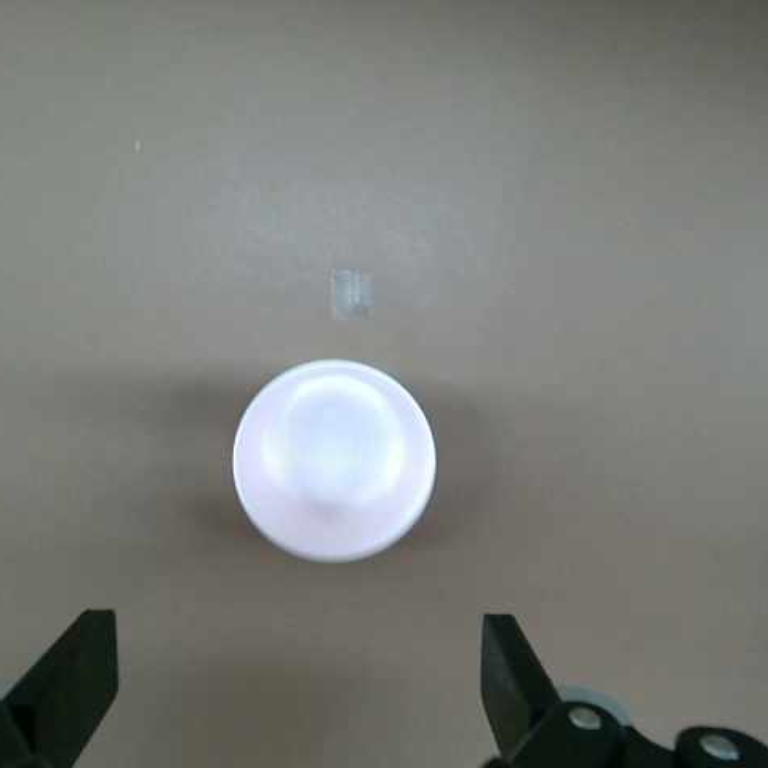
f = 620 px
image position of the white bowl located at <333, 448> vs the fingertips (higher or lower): higher
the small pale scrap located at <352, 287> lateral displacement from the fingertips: right by 0.7 inches
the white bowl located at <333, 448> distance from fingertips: 9.5 inches
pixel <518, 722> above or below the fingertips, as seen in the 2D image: below
